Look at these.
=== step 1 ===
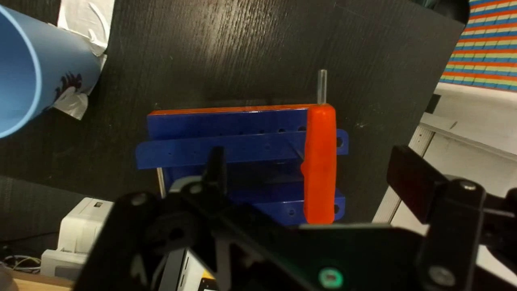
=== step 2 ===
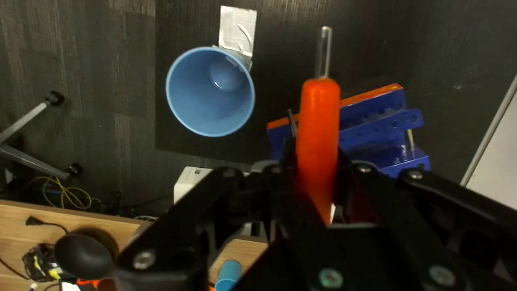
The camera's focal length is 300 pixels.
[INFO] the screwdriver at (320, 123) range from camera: 0.144 meters
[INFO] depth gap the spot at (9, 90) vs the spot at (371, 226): 0.812 meters
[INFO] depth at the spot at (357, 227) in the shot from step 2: 0.095 meters
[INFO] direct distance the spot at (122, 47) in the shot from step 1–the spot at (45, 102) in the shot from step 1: 0.139 meters
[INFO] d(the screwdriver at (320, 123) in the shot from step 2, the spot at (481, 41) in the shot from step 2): 0.411 meters
